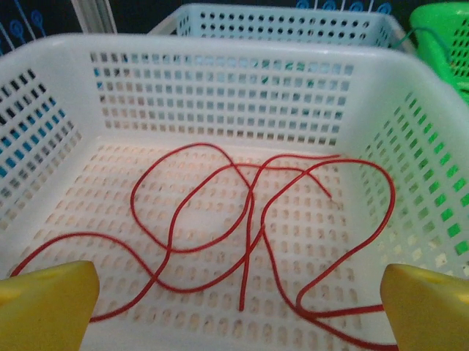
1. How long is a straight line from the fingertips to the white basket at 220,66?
I estimate 8.7 inches.
